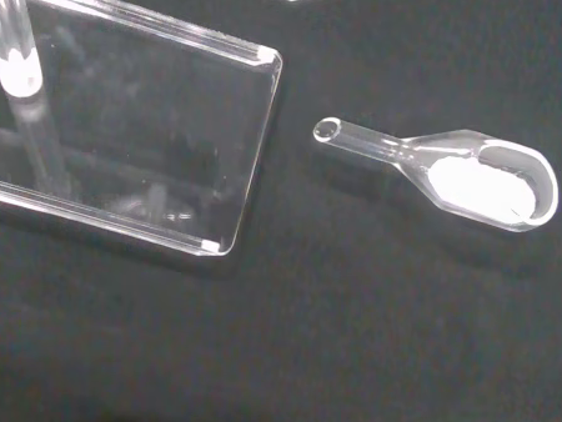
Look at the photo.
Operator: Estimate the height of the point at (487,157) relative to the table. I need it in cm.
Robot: 1.6
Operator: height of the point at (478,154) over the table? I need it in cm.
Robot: 2.1
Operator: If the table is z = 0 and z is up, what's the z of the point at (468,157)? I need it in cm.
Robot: 1.9
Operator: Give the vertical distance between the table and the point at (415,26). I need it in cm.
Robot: 0.0
